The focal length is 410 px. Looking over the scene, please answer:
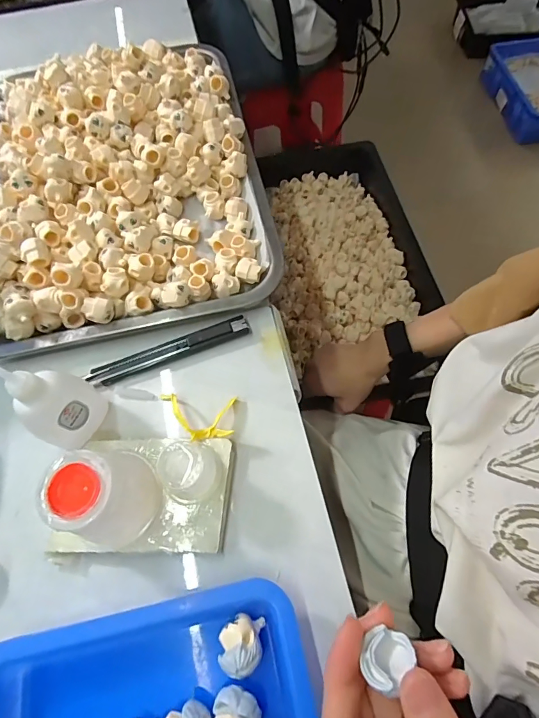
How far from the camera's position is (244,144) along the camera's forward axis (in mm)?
373

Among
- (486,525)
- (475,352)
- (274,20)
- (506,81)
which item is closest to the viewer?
(486,525)

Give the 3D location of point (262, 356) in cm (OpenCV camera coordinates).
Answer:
(-0.7, -0.3, 31.1)

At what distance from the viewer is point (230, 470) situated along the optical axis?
0.275 meters

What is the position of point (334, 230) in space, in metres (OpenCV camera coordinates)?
(0.103, -0.210, 0.648)

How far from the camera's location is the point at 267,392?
0.989 feet

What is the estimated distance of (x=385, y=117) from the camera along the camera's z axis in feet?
4.731

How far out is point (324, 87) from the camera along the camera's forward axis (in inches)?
35.53

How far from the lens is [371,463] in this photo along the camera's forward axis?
1.159 feet

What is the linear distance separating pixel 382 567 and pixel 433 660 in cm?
10.7

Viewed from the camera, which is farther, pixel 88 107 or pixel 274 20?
pixel 274 20

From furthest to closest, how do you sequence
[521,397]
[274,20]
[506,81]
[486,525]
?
[506,81] > [274,20] > [521,397] > [486,525]

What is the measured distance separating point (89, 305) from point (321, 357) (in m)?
0.256

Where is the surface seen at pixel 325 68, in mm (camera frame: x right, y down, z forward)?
(120, -641, 858)

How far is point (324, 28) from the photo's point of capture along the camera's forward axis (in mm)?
776

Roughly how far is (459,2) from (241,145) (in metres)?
1.935

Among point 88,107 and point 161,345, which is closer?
point 161,345

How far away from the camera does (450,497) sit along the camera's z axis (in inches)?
9.80

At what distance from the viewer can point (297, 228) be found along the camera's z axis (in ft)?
2.142

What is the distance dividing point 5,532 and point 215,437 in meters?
0.149

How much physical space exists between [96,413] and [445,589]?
0.809ft

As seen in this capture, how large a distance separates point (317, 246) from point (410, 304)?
0.553 feet

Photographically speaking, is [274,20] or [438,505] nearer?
[438,505]
